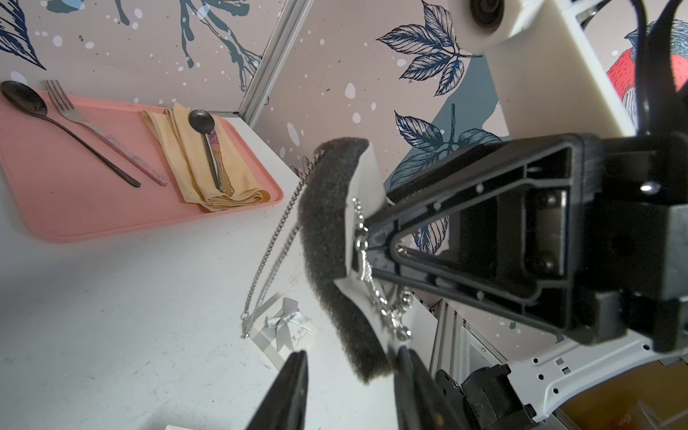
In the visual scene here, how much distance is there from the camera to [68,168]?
0.385m

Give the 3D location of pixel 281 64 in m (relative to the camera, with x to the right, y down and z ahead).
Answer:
(-0.166, -0.379, 0.743)

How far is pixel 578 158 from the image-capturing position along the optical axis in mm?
89

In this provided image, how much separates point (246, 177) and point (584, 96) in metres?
0.557

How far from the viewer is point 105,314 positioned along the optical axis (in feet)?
1.011

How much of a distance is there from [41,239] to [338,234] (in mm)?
405

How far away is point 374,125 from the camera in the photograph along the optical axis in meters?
0.682

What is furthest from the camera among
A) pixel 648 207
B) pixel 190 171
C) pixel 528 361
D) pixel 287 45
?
pixel 287 45

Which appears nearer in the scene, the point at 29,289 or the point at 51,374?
the point at 51,374

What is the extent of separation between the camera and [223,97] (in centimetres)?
72.8

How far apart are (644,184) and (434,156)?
582 millimetres

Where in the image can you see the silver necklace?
(272,243)

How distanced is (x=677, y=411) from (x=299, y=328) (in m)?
0.867

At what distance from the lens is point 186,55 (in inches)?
22.67

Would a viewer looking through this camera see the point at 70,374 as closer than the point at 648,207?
No

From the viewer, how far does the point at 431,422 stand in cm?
6.6

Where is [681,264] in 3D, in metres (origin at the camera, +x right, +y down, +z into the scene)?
(0.097, 0.013, 0.079)

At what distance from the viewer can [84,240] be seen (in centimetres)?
34.3
